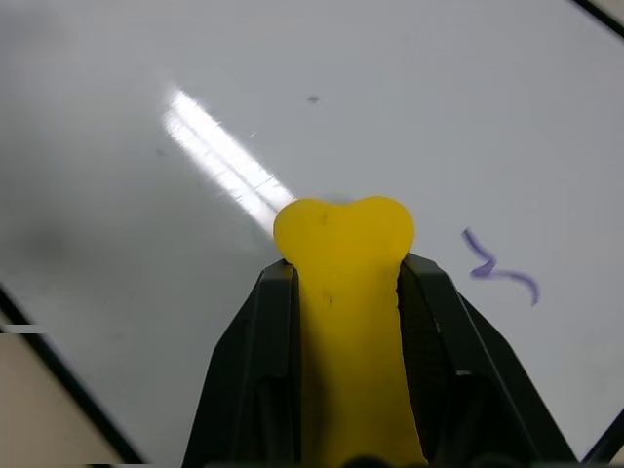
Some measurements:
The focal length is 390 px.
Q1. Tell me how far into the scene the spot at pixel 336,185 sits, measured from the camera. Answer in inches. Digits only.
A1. 5.0

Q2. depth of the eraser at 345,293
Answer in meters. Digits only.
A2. 0.090

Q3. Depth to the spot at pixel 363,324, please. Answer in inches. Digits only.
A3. 3.5

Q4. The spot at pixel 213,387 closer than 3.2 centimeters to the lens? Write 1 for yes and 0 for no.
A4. 0

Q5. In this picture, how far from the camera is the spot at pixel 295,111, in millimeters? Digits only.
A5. 133

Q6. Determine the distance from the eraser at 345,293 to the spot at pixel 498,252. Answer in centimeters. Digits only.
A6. 6.4

